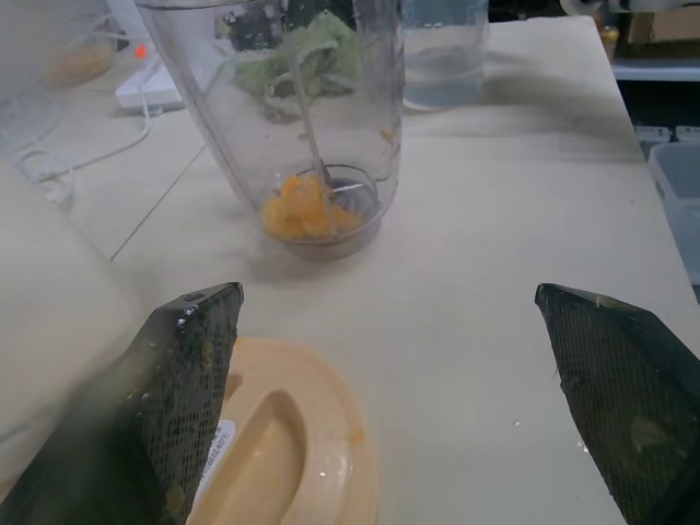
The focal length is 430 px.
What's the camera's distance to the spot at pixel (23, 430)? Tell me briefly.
The spot at pixel (23, 430) lies at roughly 0.20m from the camera.
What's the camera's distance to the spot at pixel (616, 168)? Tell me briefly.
The spot at pixel (616, 168) lies at roughly 0.31m from the camera.
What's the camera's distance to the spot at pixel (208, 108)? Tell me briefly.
The spot at pixel (208, 108) lies at roughly 0.20m from the camera.
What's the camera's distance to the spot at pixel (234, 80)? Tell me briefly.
The spot at pixel (234, 80) lies at roughly 0.18m from the camera.
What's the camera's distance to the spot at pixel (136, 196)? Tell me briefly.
The spot at pixel (136, 196) lies at roughly 0.37m from the camera.
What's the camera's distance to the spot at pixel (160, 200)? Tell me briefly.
The spot at pixel (160, 200) lies at roughly 0.36m from the camera.
